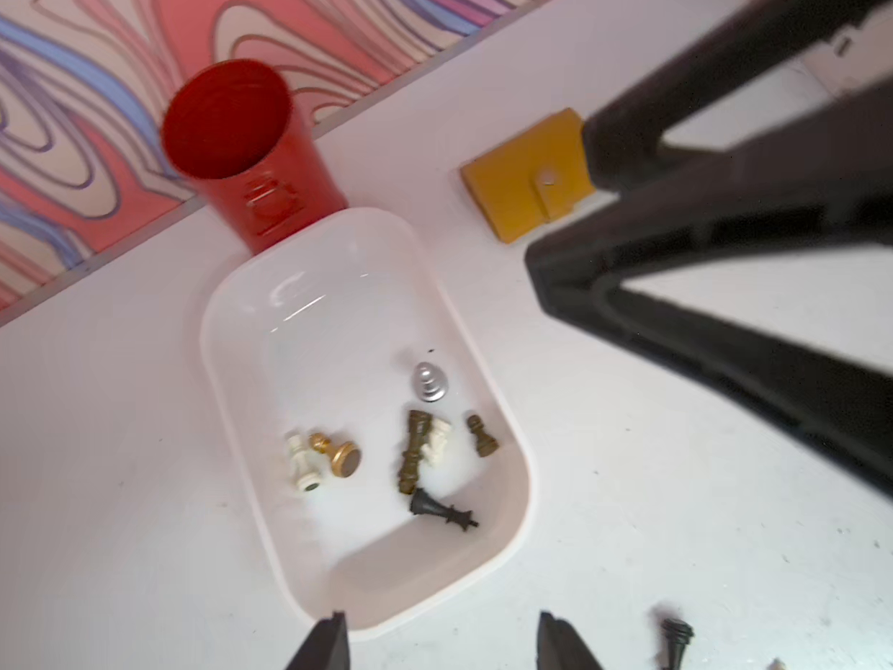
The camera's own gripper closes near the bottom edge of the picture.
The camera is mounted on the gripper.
Along where the gripper points, the separation between its tips and the yellow wallet at (x=523, y=181) is 347 mm.
The up/down move of the end effector in its own frame that lines it up with the yellow wallet at (x=523, y=181) is 41 mm up.
The side offset from the fingertips to the yellow wallet at (x=523, y=181) works out to 68 mm to the right.
